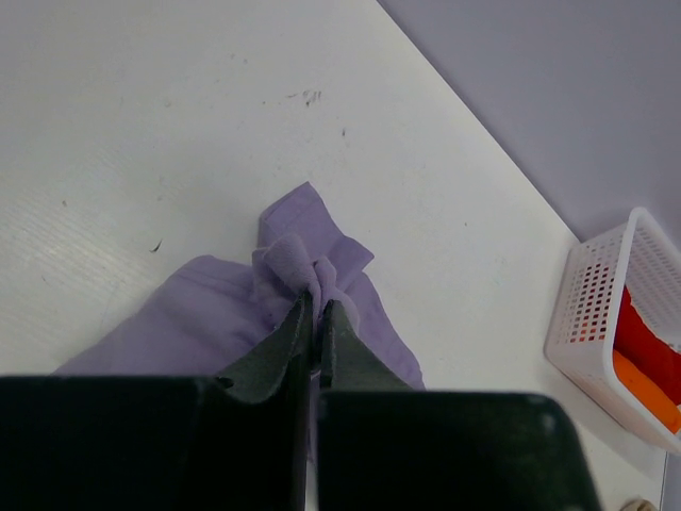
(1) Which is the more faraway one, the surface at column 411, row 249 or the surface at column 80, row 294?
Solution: The surface at column 411, row 249.
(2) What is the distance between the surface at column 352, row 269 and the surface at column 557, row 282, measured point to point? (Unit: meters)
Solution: 0.385 m.
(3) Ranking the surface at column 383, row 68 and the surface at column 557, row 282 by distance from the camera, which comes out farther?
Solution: The surface at column 557, row 282.
